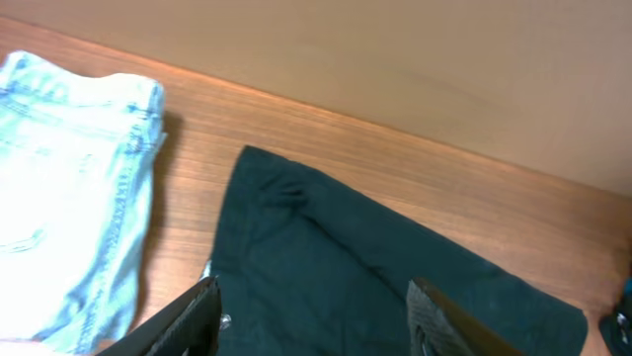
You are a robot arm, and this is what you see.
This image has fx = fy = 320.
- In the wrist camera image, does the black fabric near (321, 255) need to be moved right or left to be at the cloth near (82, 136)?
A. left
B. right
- A. left
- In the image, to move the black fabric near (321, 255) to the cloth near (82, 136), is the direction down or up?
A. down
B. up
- B. up
